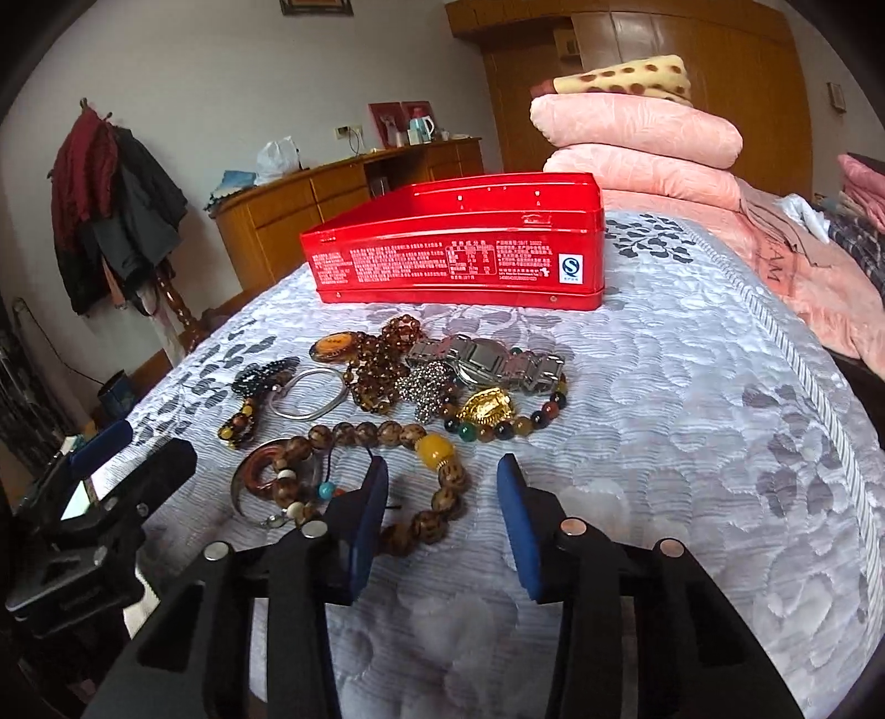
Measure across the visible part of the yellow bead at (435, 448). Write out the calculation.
True span ≈ 1.3 cm
Endpoints: (421, 460), (447, 439)
Apparent span = √((447 - 421)² + (460 - 439)²) = 33 px
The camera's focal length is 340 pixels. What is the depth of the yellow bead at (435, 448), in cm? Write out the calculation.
Distance = focal length × true span / apparent span = 340 × 1.3 / 33 = 13.4 cm
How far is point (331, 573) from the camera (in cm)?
6.5
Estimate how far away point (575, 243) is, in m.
0.183
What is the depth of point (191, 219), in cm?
131.9
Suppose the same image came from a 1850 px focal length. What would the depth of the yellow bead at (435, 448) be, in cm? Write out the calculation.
Distance = focal length × true span / apparent span = 1850 × 1.3 / 33 = 72.9 cm
